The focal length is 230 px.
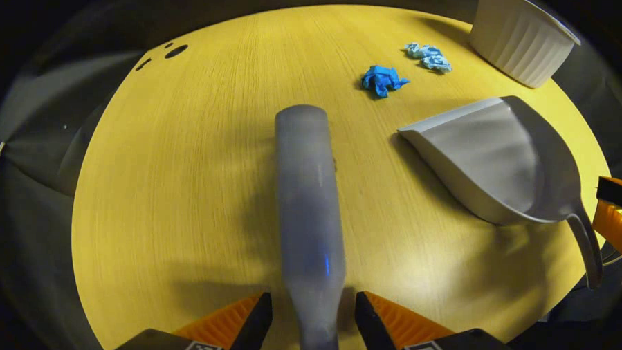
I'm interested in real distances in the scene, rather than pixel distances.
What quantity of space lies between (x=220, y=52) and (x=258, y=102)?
7.01 inches

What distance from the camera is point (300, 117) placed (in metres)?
0.133

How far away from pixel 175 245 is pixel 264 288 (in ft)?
0.304

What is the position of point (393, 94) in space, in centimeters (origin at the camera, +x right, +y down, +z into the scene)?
(8.8, -10.2, 21.6)

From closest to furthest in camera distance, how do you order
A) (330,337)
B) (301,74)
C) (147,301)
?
(330,337), (147,301), (301,74)

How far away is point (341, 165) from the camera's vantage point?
182mm

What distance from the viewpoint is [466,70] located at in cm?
24.3

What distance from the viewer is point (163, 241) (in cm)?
16.2

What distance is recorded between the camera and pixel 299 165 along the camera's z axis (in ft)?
0.401

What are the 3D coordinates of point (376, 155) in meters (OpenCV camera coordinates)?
(0.056, -0.020, 0.184)

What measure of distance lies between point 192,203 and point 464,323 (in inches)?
10.53

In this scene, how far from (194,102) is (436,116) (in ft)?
0.901

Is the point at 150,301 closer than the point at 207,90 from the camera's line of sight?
Yes

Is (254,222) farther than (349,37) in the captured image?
No

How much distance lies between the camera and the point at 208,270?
0.149 m

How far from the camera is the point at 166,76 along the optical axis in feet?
0.912

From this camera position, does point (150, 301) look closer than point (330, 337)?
No

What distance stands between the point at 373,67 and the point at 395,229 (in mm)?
186

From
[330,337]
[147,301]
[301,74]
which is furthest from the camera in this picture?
[301,74]

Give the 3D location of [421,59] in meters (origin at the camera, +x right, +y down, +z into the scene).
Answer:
(0.153, -0.191, 0.245)

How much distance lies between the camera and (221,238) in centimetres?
16.1

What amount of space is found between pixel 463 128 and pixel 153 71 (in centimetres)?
50.1

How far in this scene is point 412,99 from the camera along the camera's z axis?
0.212 metres
